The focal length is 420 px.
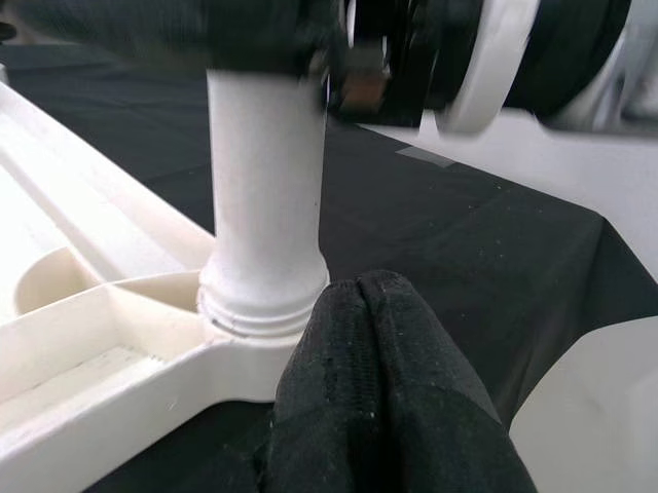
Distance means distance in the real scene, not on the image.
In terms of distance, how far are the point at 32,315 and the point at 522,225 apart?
0.374 meters

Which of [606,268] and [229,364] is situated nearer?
[229,364]

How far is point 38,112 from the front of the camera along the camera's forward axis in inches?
16.36

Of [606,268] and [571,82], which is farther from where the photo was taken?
[606,268]

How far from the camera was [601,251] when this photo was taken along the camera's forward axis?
39.8cm

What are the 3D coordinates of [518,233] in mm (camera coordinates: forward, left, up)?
(374, -168, 12)

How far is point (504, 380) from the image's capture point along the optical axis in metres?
0.244

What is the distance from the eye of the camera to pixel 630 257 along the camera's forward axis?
407mm

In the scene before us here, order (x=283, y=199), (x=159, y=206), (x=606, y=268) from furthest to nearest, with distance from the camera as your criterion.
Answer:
1. (x=606, y=268)
2. (x=159, y=206)
3. (x=283, y=199)

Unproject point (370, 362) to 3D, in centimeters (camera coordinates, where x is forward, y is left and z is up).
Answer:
(6.7, -0.6, -1.8)

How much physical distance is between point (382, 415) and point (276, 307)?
12.2 centimetres

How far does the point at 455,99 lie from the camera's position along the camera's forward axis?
111 millimetres

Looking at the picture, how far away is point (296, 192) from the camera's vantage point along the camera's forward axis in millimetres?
159

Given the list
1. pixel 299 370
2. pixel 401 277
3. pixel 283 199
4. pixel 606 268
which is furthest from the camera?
pixel 606 268

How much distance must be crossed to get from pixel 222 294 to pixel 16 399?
9.8 centimetres

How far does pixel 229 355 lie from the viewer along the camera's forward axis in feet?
0.595

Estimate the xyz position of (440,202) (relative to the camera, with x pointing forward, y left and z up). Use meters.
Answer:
(0.410, -0.107, 0.043)

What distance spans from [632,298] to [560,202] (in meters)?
0.116

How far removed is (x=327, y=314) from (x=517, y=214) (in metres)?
0.378

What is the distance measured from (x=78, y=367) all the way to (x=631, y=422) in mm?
600

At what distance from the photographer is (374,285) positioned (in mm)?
88

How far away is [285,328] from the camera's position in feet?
0.593

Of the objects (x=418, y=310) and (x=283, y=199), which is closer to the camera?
(x=418, y=310)
